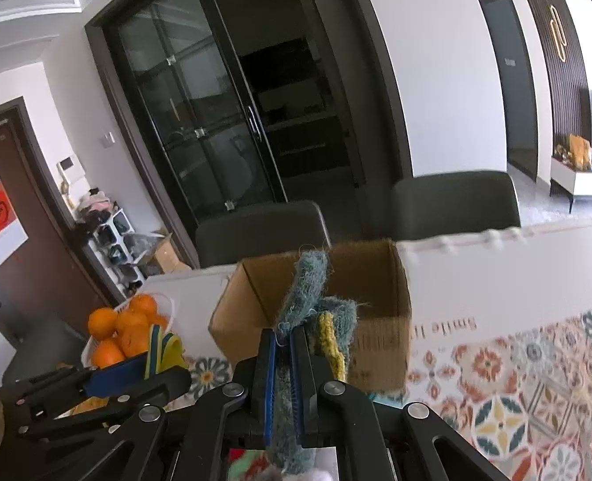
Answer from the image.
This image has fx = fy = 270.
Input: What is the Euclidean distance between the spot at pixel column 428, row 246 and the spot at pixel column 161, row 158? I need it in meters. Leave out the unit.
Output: 1.633
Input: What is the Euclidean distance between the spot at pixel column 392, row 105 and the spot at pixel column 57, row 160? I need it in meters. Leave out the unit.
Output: 2.179
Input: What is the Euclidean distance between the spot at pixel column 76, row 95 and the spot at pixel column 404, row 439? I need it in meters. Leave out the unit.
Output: 2.241
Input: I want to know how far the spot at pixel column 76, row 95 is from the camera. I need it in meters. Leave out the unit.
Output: 1.228
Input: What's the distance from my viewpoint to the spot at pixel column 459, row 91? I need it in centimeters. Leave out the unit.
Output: 101.6
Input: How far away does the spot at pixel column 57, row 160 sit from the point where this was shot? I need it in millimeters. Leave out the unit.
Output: 1341
